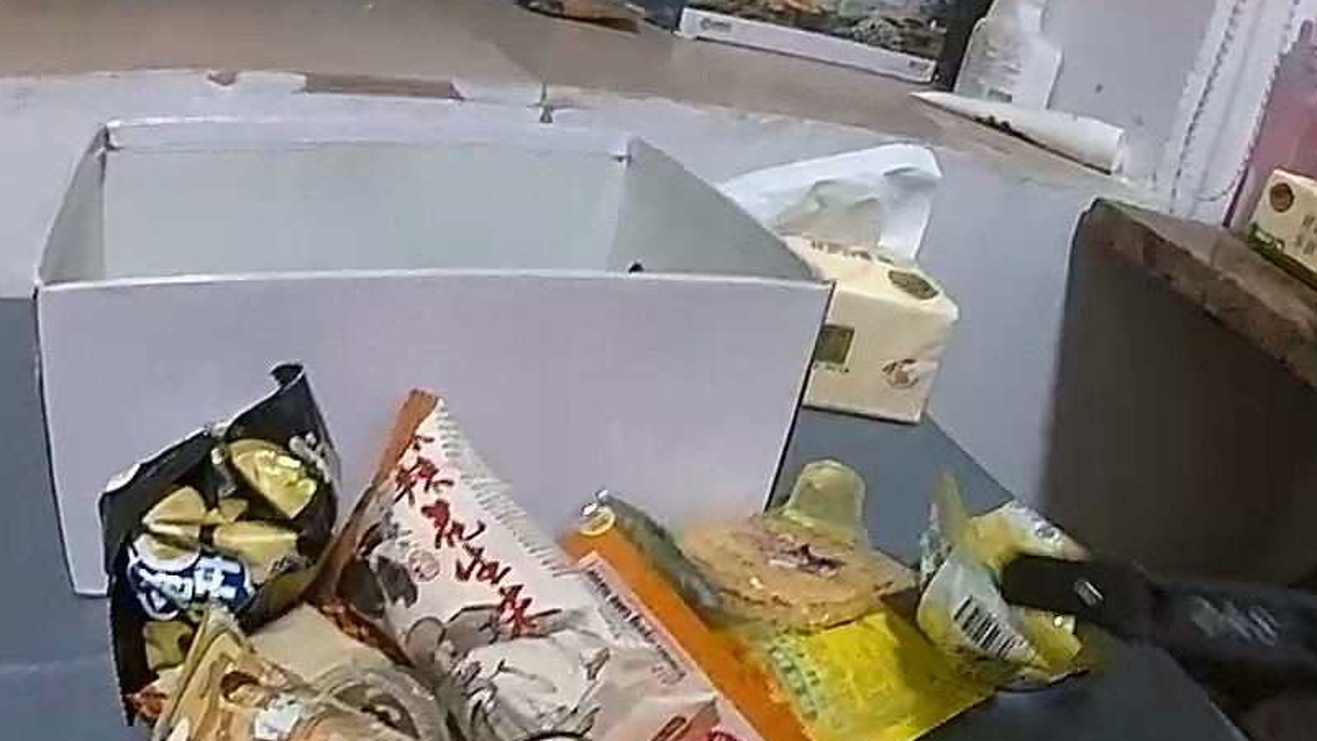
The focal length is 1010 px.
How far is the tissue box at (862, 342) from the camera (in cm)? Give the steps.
Actual span ≈ 9.3 cm
Endpoints: (853, 414), (875, 249)
Span in pixels = √((875 - 853)² + (414 - 249)²) = 166 px
Depth = focal length × actual span / span in pixels = 1010 × 9.3 / 166 = 56.6 cm
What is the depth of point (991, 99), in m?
0.883
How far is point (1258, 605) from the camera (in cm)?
23.6
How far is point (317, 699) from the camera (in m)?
0.247
